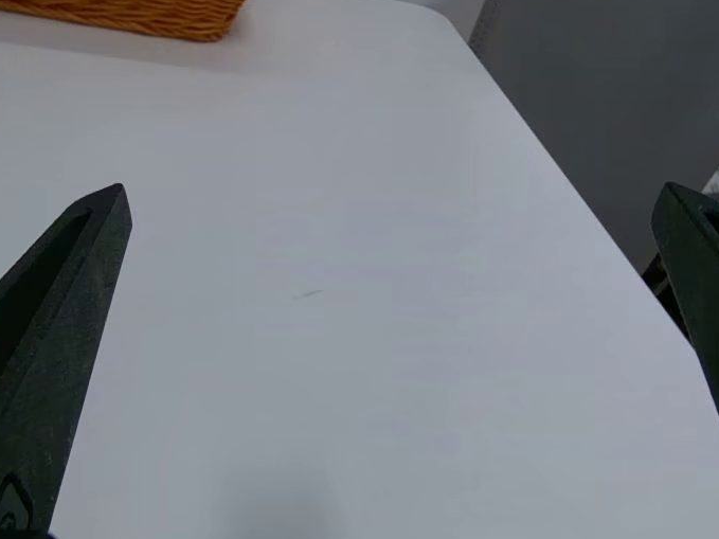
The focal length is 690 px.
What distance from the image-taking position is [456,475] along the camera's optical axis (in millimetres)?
263

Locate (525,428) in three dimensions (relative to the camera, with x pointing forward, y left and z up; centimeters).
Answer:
(29.1, -6.8, -6.5)

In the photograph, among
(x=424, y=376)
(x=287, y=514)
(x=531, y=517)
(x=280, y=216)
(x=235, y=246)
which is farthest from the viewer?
(x=280, y=216)

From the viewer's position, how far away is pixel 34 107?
0.36m

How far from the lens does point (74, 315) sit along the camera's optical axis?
0.306ft

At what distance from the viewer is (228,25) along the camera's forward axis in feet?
1.50

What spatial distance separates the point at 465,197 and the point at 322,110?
0.11 metres

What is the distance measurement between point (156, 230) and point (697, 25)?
0.68m

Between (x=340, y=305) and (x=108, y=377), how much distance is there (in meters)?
0.11

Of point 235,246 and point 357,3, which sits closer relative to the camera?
point 235,246

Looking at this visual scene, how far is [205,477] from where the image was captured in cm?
23.3

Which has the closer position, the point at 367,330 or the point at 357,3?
the point at 367,330

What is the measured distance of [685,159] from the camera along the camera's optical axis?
863 mm

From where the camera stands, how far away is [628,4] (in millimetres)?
720

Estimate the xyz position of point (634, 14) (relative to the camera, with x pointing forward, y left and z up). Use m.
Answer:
(0.729, -0.292, 0.272)

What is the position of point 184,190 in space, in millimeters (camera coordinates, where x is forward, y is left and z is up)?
(341, 88, 40)

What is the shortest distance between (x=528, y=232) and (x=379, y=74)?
7.16 inches

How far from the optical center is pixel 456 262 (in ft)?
1.19

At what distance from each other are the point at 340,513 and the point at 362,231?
0.519ft

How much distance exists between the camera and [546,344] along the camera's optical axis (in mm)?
334

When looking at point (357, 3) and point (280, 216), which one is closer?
point (280, 216)

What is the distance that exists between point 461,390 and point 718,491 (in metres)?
0.11

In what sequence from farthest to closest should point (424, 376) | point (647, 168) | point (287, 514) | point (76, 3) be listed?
point (647, 168) > point (76, 3) > point (424, 376) > point (287, 514)
